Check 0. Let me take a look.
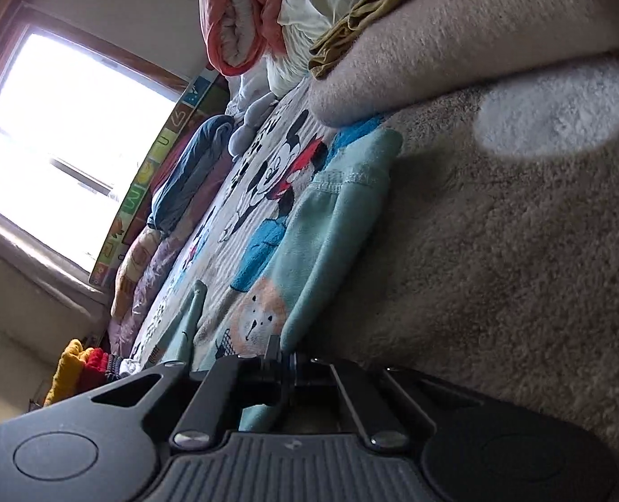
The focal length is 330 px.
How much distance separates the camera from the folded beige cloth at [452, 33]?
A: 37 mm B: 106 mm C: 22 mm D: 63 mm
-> B
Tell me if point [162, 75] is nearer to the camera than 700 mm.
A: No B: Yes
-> A
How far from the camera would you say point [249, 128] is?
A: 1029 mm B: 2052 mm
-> A
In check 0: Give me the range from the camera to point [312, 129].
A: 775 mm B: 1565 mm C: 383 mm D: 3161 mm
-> C
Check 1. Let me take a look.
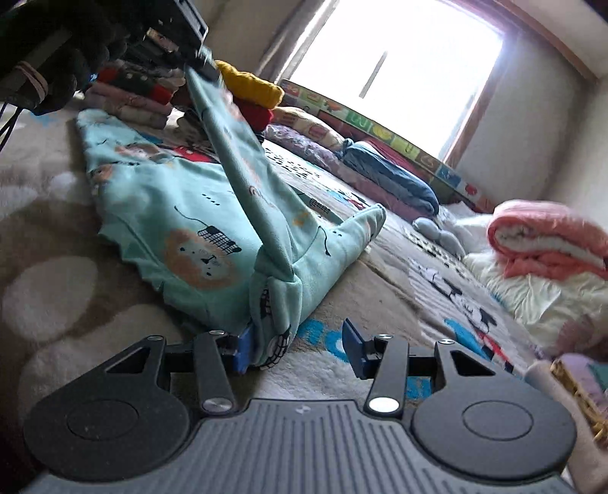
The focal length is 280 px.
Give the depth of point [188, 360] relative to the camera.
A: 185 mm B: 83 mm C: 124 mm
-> B
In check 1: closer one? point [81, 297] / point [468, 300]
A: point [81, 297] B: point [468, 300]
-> A
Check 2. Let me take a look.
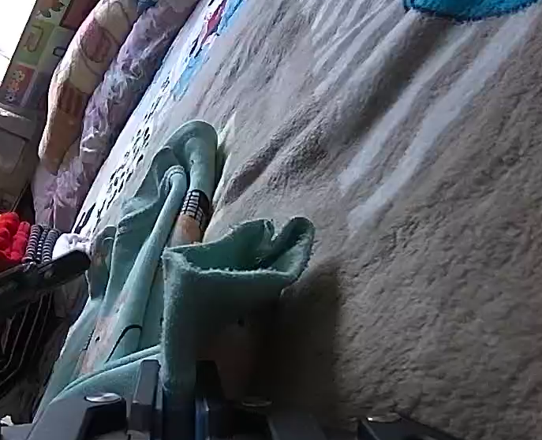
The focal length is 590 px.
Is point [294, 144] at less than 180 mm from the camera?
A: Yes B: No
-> B
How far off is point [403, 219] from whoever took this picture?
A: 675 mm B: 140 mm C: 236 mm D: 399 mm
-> B
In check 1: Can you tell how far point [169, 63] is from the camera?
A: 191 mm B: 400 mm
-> A
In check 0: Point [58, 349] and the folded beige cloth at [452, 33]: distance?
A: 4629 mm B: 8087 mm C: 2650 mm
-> C
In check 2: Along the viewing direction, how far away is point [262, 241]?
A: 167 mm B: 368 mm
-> A
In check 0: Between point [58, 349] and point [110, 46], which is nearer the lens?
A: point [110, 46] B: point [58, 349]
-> A
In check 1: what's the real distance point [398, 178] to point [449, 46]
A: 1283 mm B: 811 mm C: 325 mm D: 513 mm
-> A
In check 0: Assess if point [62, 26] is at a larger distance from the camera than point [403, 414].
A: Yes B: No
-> A
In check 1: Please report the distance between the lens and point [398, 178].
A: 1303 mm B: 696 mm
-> A
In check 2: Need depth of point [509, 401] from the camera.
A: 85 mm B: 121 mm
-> A
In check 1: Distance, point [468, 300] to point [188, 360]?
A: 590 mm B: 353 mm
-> A
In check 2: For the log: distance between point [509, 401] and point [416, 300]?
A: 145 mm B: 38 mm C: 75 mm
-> B
